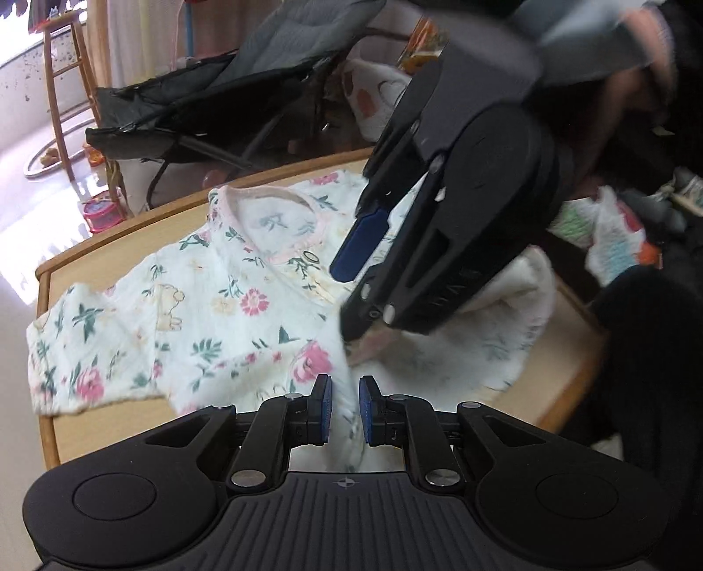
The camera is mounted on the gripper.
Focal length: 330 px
If you stretched a string from the spot at pixel (148,324) straight to the spot at pixel (150,351), how long would it be? No need to be exact.
=> About 25 mm apart.
Say whether the spot at pixel (235,237) sits closer to the lens than the spot at pixel (317,402) does.
=> No
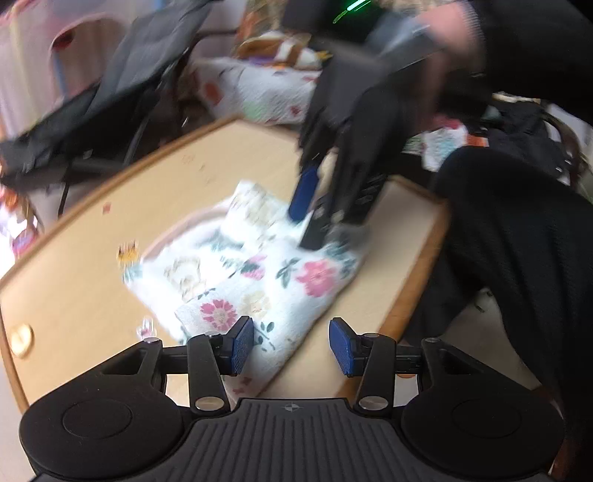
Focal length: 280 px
If you stretched a string from the spot at pixel (324,409) straight to the spot at pixel (209,267), how long would it be? No need to be exact.
=> About 202 mm apart.
Say whether the spot at pixel (202,181) sits closer to the lens than the spot at pixel (281,270) does.
=> No
